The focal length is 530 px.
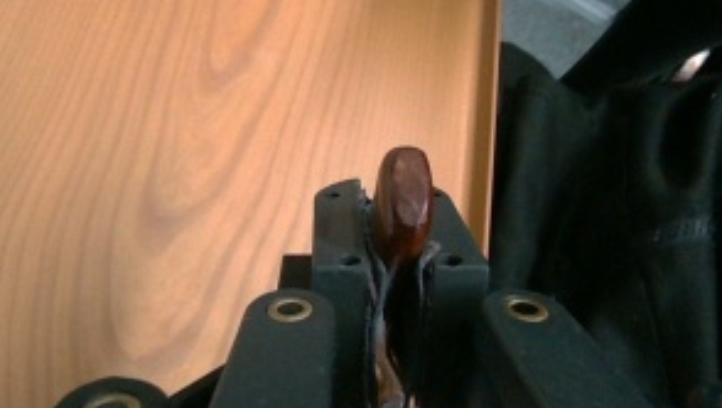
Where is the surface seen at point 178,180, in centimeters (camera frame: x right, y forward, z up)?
(-7.5, 21.4, 0.9)

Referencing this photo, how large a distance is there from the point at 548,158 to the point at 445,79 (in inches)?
3.21

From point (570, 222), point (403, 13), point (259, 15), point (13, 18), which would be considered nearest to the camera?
point (13, 18)

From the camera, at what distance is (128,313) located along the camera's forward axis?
7.50 inches

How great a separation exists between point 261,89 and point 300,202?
0.06 metres

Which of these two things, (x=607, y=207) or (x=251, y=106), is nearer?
(x=251, y=106)

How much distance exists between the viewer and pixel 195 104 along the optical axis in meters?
0.23

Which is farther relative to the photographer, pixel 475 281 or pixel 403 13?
pixel 403 13

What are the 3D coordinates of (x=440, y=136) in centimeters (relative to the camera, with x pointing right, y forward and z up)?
(4.1, 28.4, 3.5)

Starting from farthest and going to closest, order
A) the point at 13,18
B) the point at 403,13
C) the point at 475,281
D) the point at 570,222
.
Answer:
the point at 570,222 > the point at 403,13 > the point at 13,18 > the point at 475,281

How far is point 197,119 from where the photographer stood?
0.23 m

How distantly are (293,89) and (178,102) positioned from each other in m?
0.06

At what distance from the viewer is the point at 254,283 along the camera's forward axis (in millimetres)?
215

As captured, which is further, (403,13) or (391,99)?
(403,13)

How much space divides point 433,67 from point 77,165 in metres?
0.19

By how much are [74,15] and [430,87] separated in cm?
17.5

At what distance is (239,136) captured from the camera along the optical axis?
23.2 cm

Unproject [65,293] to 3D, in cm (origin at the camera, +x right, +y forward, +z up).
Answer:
(-10.6, 18.3, -3.2)

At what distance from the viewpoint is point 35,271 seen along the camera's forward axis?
0.593 ft

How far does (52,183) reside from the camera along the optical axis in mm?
192

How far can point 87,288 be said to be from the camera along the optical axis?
18.7cm

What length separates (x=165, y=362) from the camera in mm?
191

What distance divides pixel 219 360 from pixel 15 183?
0.327 feet
